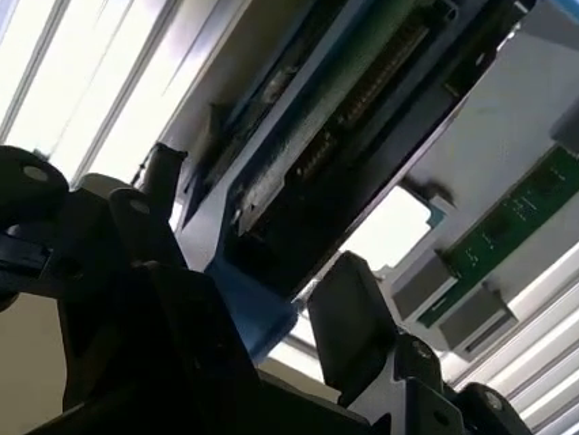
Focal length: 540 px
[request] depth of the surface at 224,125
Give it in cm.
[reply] about 21.8 centimeters
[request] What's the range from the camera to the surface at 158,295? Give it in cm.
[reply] about 8.0 centimeters
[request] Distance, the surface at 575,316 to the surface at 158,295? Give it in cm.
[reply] about 31.5 centimeters
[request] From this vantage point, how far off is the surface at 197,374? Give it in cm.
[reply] about 7.0 centimeters
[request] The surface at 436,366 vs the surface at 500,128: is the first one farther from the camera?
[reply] no
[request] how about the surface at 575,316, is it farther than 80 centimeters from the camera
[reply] no
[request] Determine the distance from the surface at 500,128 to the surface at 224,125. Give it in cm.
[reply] about 12.9 centimeters
